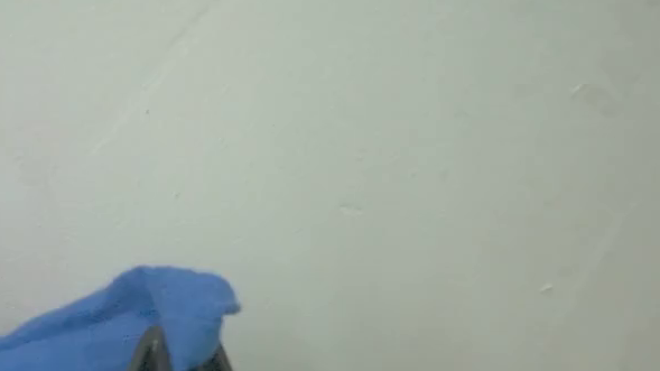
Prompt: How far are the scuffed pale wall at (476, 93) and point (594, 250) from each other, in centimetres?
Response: It comes to 5.9 cm.

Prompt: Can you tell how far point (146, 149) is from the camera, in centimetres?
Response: It's 15.0 cm away.

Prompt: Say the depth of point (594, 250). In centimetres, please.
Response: Roughly 17.7 cm from the viewpoint.

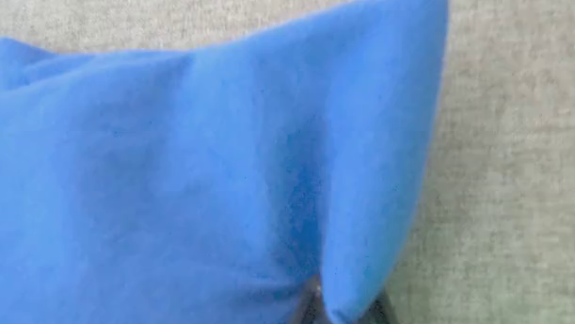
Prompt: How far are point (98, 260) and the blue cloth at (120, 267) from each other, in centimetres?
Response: It comes to 0.5 cm.

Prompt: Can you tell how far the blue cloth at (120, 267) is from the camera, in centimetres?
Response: It's 10.0 cm away.

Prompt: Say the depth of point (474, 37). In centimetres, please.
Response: Roughly 11.0 cm from the viewpoint.

